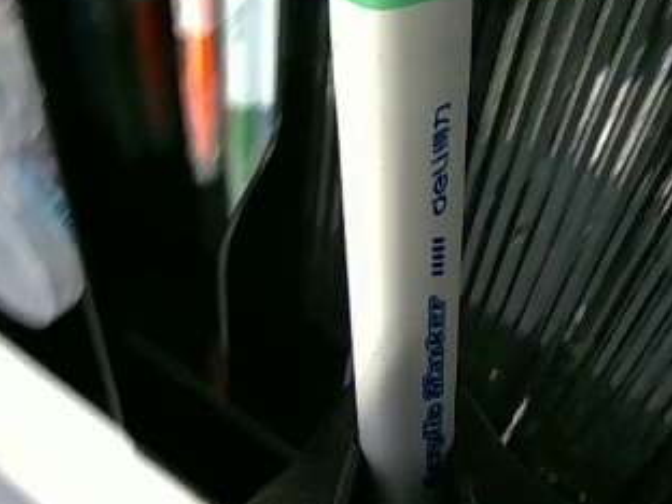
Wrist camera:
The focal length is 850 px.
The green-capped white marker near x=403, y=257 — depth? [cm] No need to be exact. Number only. 8
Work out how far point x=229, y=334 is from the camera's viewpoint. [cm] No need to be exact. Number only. 25
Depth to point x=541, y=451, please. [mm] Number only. 237
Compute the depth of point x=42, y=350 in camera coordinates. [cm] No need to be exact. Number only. 35
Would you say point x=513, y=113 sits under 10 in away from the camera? yes
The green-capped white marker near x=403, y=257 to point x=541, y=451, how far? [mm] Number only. 171
